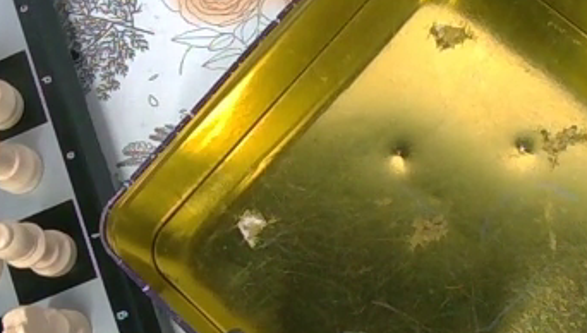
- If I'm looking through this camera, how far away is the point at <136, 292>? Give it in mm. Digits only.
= 263
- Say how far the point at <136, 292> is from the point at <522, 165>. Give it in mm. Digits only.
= 145
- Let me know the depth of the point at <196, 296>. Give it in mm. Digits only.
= 270
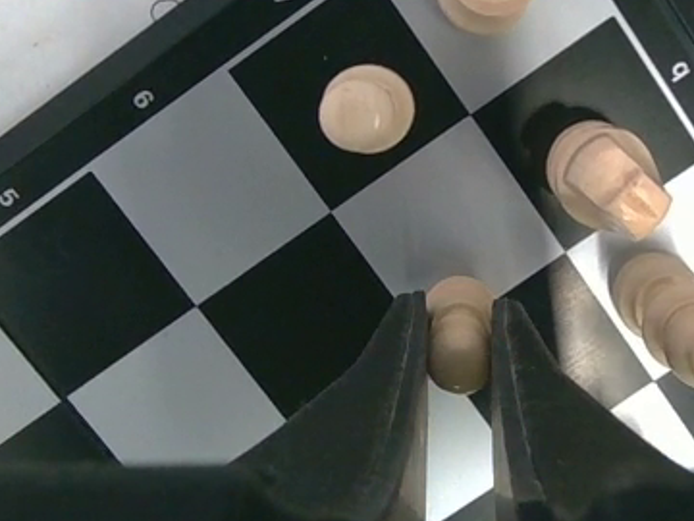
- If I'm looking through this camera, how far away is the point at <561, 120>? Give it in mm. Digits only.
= 148
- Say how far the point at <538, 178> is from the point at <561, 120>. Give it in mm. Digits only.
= 12
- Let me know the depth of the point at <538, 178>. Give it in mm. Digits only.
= 151
